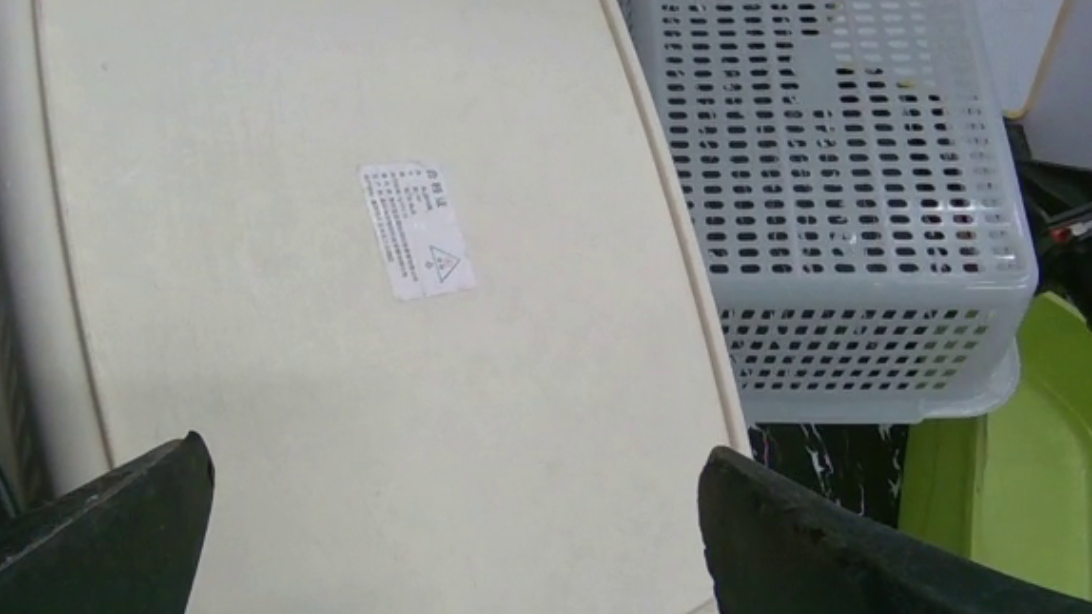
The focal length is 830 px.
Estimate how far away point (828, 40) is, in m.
0.46
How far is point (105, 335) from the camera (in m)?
0.22
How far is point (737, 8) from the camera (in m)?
0.48
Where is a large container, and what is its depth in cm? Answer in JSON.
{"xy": [798, 2], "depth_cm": 47.6}
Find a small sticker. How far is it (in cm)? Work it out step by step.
Location: (417, 230)
Endpoints: (399, 164), (437, 296)
Span in pixels = √((437 - 399)² + (296 - 164)²) = 137 px
Actual span ≈ 4.7 cm
Depth = focal length × actual span / span in pixels = 830 × 4.7 / 137 = 28.5 cm
